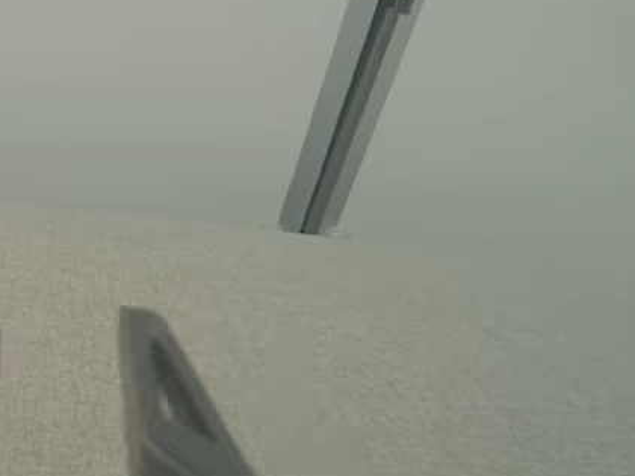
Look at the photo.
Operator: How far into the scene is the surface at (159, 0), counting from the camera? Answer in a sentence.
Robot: The camera is separated from the surface at (159, 0) by 64.4 centimeters.
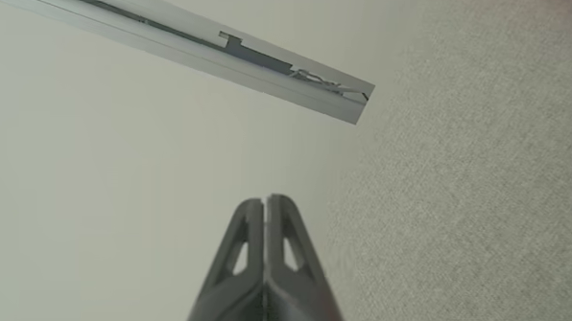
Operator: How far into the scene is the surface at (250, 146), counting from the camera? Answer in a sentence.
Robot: The camera is separated from the surface at (250, 146) by 71.6 centimeters.
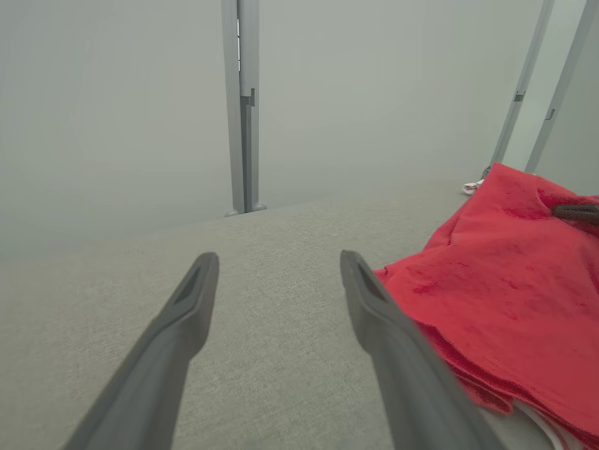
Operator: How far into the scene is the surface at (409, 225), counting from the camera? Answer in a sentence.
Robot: The camera is separated from the surface at (409, 225) by 39.7 centimeters.
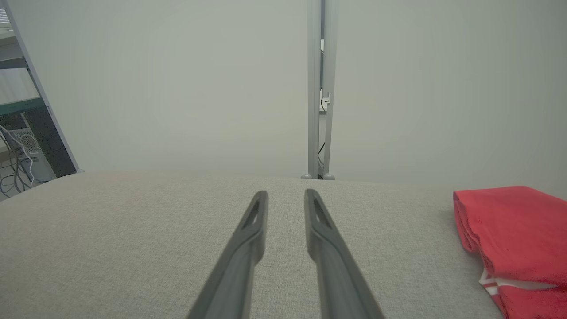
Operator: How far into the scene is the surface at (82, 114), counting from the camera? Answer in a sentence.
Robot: The camera is separated from the surface at (82, 114) by 77.2 centimeters.
